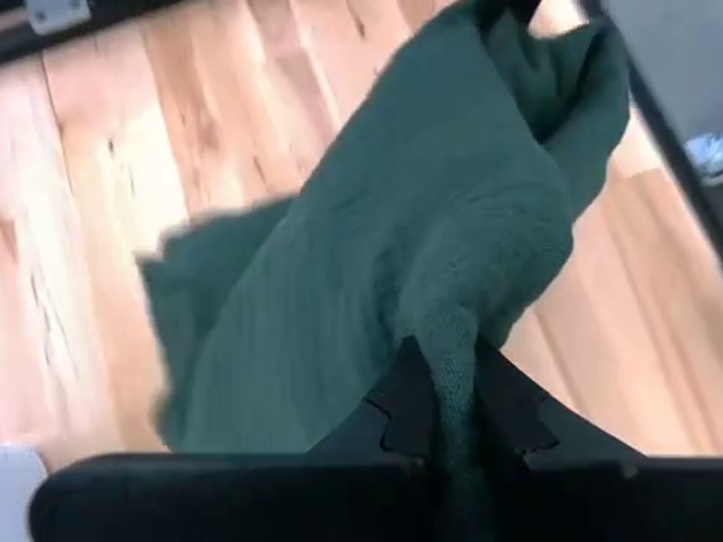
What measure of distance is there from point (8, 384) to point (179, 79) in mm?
279

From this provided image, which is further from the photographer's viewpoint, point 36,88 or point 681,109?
point 681,109

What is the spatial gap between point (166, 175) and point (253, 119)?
0.279 ft

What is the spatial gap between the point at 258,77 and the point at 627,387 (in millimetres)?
383

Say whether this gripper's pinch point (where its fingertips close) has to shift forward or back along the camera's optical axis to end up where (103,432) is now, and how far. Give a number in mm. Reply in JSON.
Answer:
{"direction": "forward", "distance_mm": 256}

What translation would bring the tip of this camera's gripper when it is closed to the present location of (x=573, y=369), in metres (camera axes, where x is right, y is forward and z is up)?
(0.130, 0.224, -0.049)

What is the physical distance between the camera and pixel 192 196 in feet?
1.331

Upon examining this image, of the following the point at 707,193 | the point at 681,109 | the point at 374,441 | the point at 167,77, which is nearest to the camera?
the point at 374,441

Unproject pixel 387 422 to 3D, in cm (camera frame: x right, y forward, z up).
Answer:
(0.4, 6.6, -2.0)

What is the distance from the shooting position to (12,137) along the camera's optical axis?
442mm

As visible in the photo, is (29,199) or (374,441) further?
(29,199)

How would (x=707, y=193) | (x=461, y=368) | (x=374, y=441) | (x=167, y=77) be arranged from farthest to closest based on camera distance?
(x=167, y=77) → (x=707, y=193) → (x=461, y=368) → (x=374, y=441)

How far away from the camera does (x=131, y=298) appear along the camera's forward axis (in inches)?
15.32

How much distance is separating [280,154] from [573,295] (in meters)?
0.254

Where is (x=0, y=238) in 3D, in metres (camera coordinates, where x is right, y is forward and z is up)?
(-0.292, 0.418, 0.026)

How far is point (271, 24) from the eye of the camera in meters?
0.441

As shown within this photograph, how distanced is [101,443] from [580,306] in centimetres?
35.9

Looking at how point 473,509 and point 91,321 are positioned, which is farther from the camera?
point 91,321

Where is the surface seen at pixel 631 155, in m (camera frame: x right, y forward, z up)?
(0.211, 0.365, 0.090)

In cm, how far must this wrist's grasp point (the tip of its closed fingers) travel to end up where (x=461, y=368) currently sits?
2.3

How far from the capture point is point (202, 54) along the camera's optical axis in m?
0.441

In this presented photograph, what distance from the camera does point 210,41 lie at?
44.4cm

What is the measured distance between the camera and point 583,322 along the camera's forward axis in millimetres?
339

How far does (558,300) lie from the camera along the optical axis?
0.346 metres

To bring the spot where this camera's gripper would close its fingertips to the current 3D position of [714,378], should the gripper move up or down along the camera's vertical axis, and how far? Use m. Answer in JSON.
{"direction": "down", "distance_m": 0.054}

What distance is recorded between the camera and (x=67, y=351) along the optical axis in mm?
384

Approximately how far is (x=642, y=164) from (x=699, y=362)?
15.3 centimetres
